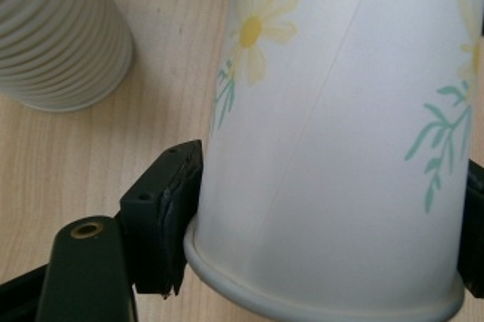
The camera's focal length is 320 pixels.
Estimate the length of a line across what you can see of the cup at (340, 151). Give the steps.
Actual size ≈ 5.7 cm
Opposite edges: (208, 142), (469, 161)
Size in pixels = √((469 − 208)² + (161 − 142)²) = 262 px
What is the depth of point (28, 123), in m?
0.167
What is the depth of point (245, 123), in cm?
6.6
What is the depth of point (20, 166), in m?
0.164
